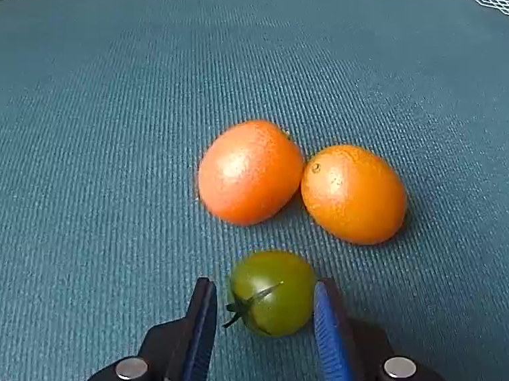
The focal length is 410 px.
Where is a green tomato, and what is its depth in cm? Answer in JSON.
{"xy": [272, 286], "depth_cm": 12.3}
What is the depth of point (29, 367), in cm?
11.8
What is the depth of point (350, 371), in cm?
7.8
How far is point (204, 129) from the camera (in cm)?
20.1
